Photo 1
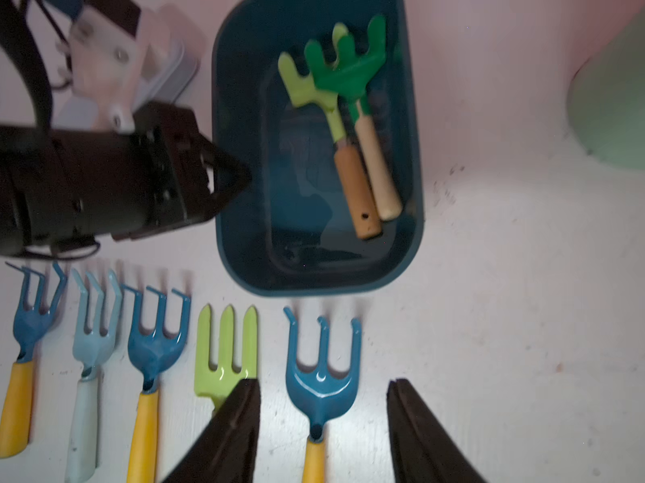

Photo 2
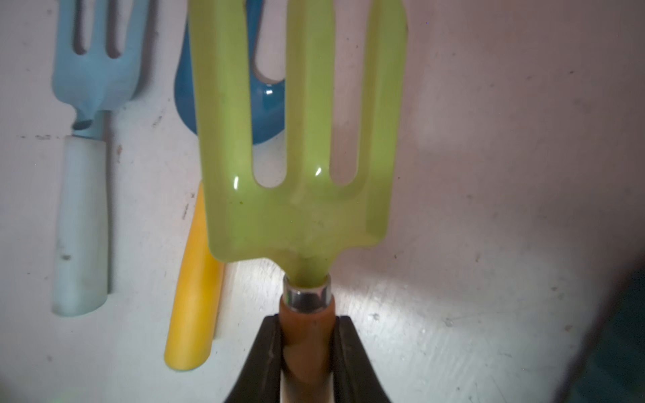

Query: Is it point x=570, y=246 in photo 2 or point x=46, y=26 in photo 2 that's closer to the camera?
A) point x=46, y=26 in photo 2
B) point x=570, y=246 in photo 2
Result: B
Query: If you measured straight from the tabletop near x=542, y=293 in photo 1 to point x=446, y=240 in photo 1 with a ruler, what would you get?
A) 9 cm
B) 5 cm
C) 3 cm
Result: A
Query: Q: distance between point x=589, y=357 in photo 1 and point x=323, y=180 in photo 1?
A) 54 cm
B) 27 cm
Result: B
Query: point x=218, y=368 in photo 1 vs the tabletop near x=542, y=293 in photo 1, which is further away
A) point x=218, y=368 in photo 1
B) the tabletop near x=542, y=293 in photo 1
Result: A
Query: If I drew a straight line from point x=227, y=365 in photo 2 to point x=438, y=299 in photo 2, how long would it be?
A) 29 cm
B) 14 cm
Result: B
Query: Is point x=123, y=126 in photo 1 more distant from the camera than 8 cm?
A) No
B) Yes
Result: B
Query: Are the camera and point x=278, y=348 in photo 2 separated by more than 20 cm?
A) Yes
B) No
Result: B
